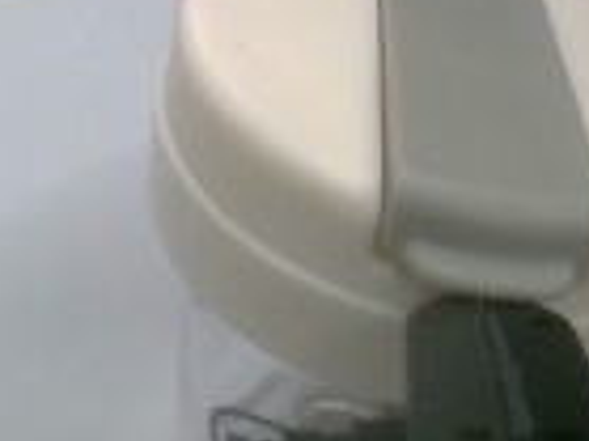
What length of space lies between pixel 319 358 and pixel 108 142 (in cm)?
20.4

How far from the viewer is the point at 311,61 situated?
0.388ft

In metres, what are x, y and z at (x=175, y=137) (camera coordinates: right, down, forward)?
(-0.015, -0.010, 0.119)

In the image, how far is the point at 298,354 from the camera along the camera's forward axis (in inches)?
3.72

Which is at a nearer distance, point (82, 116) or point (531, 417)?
point (531, 417)

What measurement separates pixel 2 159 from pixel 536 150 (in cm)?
20.0

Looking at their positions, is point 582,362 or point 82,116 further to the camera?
point 82,116

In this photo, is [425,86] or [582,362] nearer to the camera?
[582,362]

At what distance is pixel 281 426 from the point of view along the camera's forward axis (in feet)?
0.412

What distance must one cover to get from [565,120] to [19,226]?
177 mm

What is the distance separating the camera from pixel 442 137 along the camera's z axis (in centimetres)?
10.6

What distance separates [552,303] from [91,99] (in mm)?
233

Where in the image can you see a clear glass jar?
(235, 421)

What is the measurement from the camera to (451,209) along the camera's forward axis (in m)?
0.100

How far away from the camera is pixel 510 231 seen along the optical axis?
0.298 ft

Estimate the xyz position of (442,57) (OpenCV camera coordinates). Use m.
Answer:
(0.019, -0.020, 0.114)

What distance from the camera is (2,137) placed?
280 mm

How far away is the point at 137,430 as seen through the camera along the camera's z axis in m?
0.209

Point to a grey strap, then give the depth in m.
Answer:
(476,103), 0.113 m
